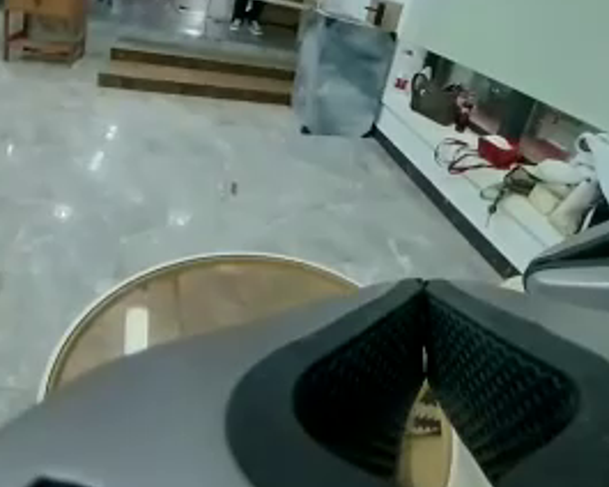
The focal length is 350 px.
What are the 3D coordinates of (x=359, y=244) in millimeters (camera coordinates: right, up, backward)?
(229, -10, -1512)

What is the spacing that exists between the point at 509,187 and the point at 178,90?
7.347 feet

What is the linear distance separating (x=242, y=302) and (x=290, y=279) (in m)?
0.108

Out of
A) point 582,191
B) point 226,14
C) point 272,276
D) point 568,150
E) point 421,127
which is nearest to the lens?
point 272,276

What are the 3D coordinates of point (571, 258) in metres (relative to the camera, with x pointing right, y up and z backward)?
(0.137, -0.018, -0.155)

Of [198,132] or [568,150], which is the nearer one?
[568,150]

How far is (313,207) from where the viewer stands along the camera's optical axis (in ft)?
5.457

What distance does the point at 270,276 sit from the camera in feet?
2.499

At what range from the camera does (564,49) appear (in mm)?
1047

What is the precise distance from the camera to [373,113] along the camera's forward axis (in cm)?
225.7

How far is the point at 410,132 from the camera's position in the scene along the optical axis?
194.9 centimetres

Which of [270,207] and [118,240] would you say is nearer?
[118,240]

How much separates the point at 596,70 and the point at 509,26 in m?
0.568

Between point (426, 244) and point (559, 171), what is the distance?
699 mm

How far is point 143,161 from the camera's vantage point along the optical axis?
170.2 cm

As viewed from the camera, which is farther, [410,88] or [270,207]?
[410,88]

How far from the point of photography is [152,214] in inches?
57.07

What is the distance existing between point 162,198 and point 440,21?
1874 mm

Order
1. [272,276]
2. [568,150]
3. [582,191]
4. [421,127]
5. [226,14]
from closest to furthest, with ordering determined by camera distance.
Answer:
[272,276] < [582,191] < [568,150] < [421,127] < [226,14]

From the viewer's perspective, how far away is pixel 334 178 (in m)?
1.894

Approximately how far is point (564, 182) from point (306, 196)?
1.150 meters

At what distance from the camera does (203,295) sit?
0.734m

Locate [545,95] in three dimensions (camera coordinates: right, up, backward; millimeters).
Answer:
(1070, 612, -1202)
